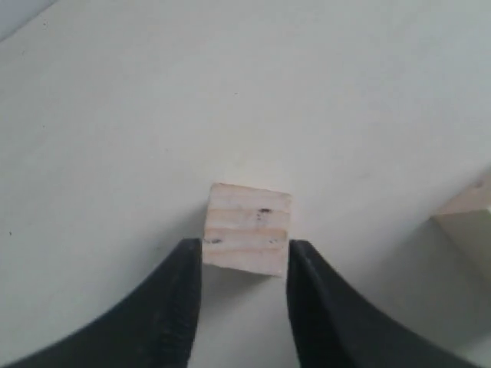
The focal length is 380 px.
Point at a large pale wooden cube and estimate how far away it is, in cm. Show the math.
Pixel: (248, 218)
Edge pixels: (206, 223), (288, 235)
Size in pixels = √((288 − 206)² + (235 − 223)²) = 83 px
Physical size ≈ 4.9 cm
Depth = focal length × physical size ÷ size in pixels = 380 × 4.9 ÷ 83 = 22.4 cm
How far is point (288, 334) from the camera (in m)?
0.257
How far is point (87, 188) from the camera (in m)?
0.296
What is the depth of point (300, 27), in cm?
29.9
